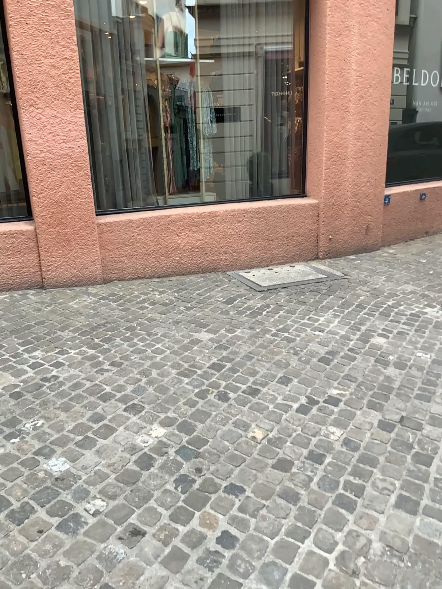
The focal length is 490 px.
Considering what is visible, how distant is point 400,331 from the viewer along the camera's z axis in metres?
3.54

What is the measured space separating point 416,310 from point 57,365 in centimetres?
273

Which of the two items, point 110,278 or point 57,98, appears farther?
point 110,278

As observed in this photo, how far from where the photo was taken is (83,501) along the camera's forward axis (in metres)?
1.94

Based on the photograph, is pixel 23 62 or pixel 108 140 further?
pixel 108 140

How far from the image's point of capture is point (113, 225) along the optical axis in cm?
451

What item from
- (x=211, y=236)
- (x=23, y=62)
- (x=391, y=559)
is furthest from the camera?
(x=211, y=236)

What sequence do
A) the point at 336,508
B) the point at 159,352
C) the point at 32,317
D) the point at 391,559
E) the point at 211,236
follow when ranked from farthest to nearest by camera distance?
the point at 211,236, the point at 32,317, the point at 159,352, the point at 336,508, the point at 391,559

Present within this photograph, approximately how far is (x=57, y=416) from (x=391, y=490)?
5.25 feet

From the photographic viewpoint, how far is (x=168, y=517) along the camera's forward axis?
1.88 m

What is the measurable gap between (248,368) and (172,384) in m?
0.49

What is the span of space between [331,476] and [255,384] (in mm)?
783

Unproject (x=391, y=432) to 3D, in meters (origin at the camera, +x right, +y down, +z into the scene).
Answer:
(0.85, 0.72, 2.43)

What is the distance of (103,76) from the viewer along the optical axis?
4688 mm

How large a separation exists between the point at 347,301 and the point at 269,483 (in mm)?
2282

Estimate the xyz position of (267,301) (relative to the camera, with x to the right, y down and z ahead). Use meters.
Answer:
(0.39, 0.11, 4.03)

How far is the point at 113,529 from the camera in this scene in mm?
1823

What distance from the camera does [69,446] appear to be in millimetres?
2242

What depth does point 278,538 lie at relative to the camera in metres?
1.82

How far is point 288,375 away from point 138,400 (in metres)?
0.90

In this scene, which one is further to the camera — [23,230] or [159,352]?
[23,230]

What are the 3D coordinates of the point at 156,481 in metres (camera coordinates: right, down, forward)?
(-0.27, 0.81, 2.06)

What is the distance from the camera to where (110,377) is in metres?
2.83
